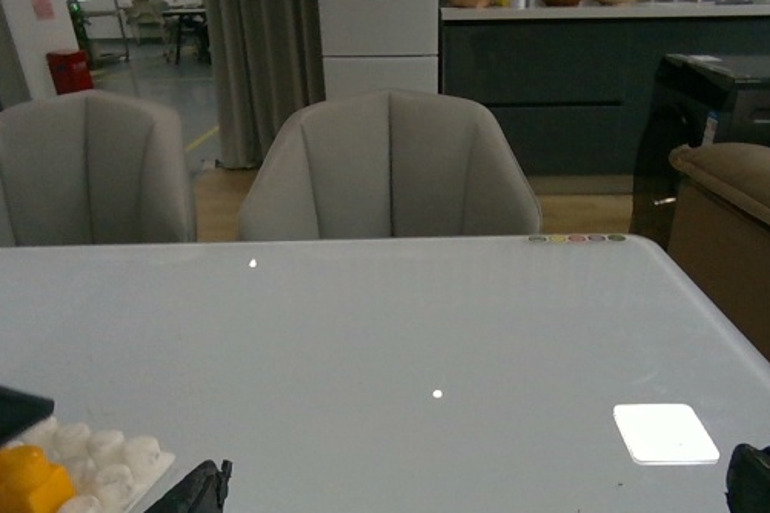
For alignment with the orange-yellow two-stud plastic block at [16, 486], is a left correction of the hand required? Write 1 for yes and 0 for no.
1
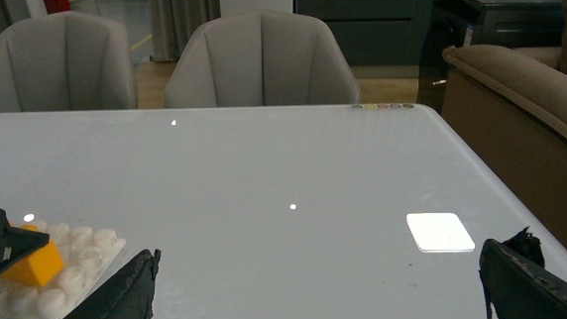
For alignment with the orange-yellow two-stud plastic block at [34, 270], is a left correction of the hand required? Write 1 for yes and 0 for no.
1
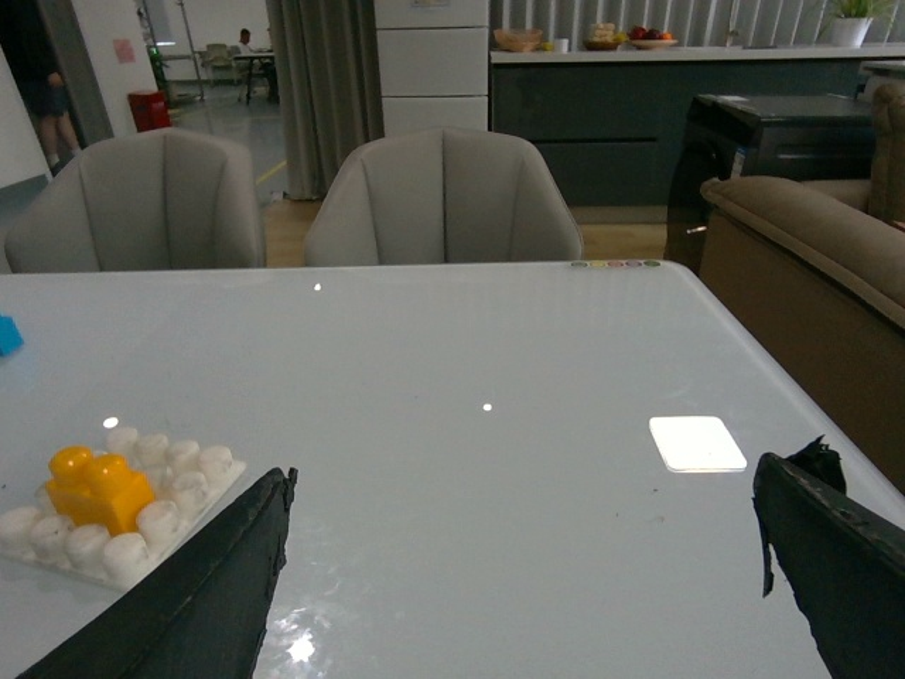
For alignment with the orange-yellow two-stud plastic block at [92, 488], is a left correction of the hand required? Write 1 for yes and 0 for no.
1
